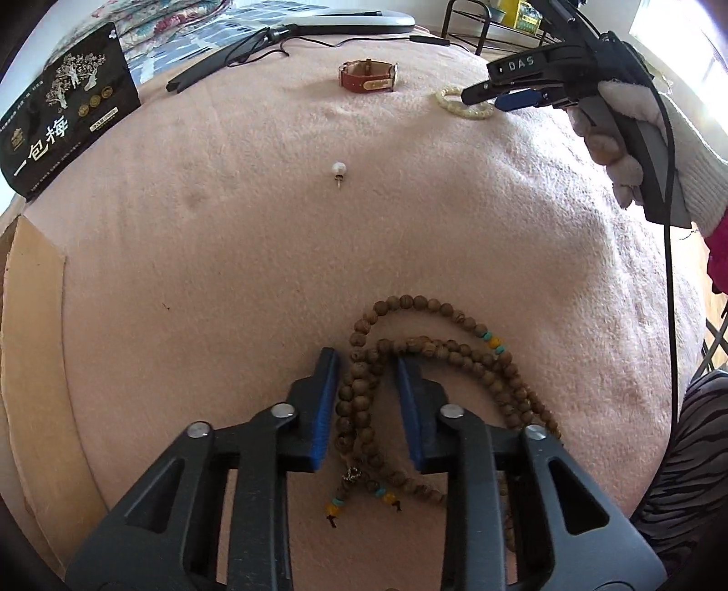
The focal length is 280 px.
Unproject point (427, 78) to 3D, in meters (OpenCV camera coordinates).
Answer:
(0.066, -0.224, 0.236)

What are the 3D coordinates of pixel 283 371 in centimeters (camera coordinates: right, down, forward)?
(-3.4, 3.6, 11.1)

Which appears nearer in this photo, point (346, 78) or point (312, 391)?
point (312, 391)

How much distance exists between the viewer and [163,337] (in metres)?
0.112

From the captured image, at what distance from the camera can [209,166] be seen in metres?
0.161

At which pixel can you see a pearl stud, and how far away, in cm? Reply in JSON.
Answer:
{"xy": [338, 169], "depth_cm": 15.3}

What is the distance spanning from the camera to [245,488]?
46mm

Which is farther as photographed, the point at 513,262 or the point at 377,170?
the point at 377,170

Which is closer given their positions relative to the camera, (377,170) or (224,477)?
(224,477)

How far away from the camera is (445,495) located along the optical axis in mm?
92

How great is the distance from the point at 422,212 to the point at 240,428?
0.135 meters

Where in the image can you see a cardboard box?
(32, 328)

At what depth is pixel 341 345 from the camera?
118 mm

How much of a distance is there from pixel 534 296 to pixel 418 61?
1.039 feet

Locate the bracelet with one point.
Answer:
(464, 109)

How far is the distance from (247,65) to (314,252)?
1.032 ft

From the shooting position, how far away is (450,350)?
0.386 ft

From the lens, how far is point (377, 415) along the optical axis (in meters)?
0.107

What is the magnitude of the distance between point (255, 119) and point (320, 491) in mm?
250

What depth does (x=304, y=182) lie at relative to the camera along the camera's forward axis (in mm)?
156

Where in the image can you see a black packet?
(64, 118)

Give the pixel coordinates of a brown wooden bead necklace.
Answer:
(437,350)
